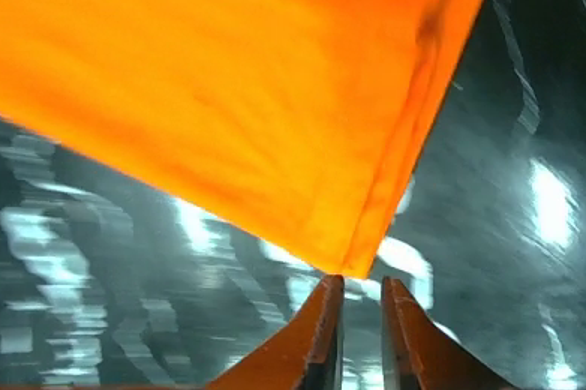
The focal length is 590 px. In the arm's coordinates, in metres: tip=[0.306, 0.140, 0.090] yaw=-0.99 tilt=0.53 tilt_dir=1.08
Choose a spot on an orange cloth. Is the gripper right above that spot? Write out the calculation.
Orange cloth: at (236, 23)
Where the gripper would land: (420, 181)
Offset right in the picture ≈ -0.068 m
Offset up in the picture ≈ 0.057 m
Picture right, in the arm's axes = (cos(yaw), sin(yaw)) = (cos(-0.99), sin(-0.99)) = (0.549, -0.836)
Picture up, in the arm's axes = (-sin(yaw), cos(yaw)) = (0.836, 0.549)
Move = offset right × picture right + offset up × picture up = -0.068 × (0.549, -0.836) + 0.057 × (0.836, 0.549) = (0.010, 0.088) m
Target = tip + move = (0.306, 0.140) + (0.010, 0.088) = (0.316, 0.228) m
Distance to move = √(0.010² + 0.088²) = 0.089 m
Lined up (within 0.02 m)? 0.089 ≥ 0.02, so no
